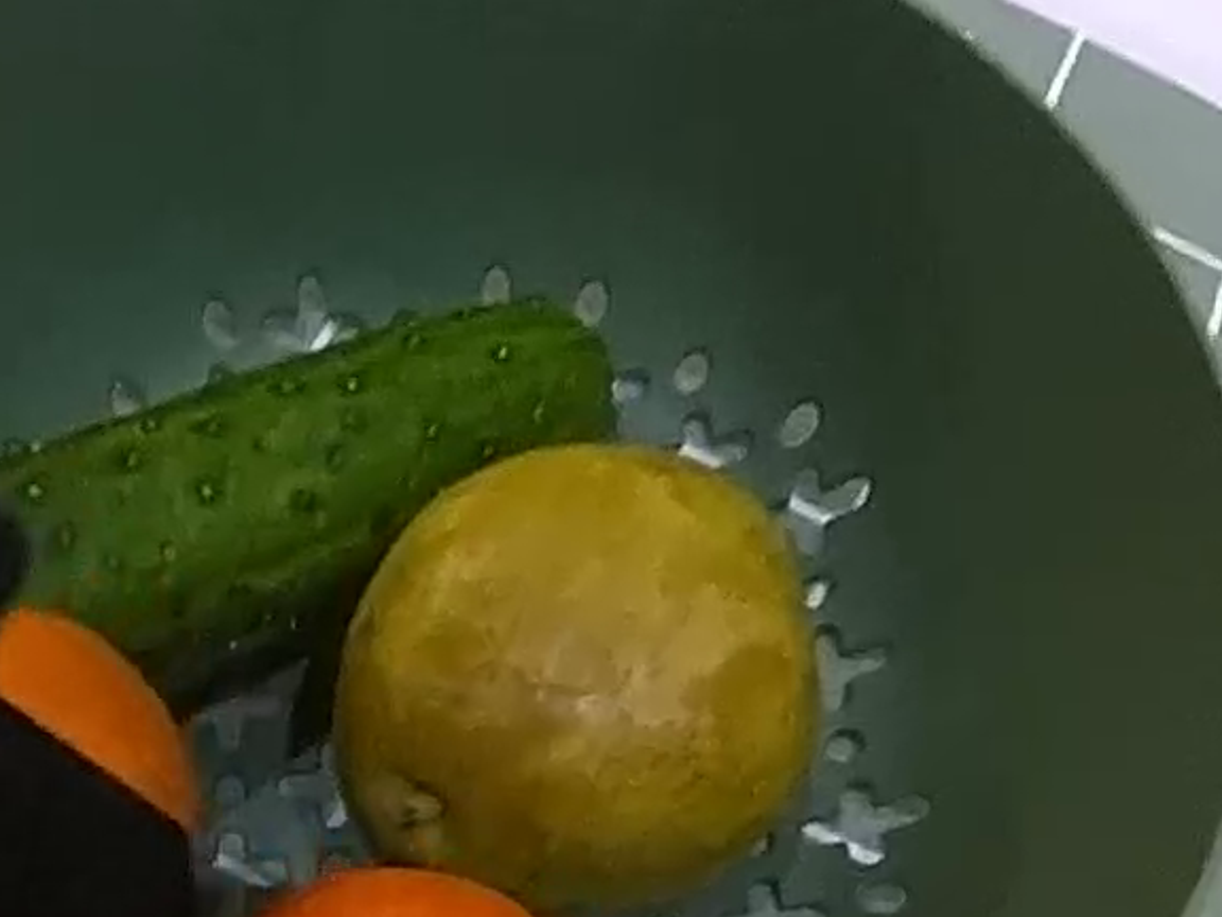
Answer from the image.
1. Edge to edge, how wide is the yellow round fruit at pixel (x=573, y=699)?
5.8 cm.
2. Work out whether the yellow round fruit at pixel (x=573, y=699) or the green colander is the more distant one.
The green colander.
3. What distance is there between the cucumber at pixel (x=219, y=527) and the yellow round fruit at pixel (x=573, y=699)?
4.9 cm.
4. how far away is the cucumber from the camera in this shot
19.6 cm.
